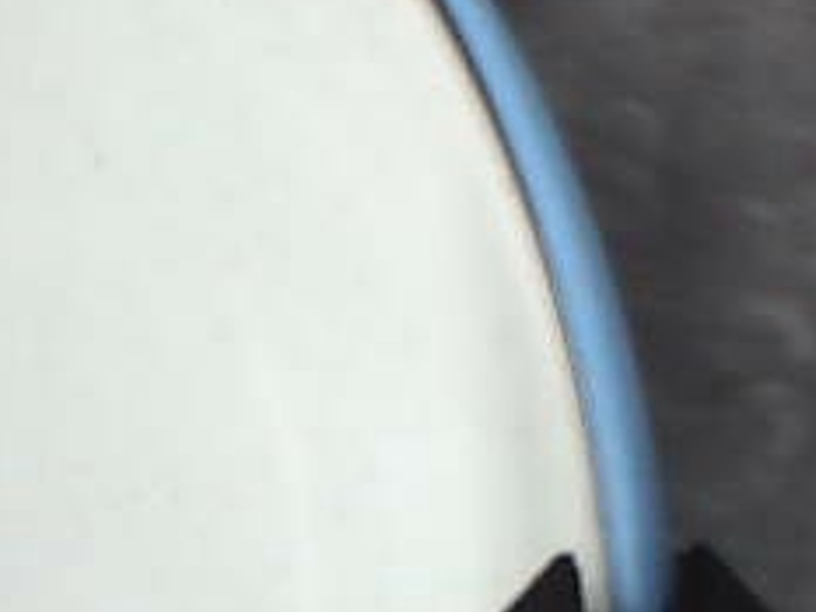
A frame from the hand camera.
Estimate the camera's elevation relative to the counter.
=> 21.1 centimeters
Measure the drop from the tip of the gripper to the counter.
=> 9.3 centimeters
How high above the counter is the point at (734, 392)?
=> 0.0 centimeters
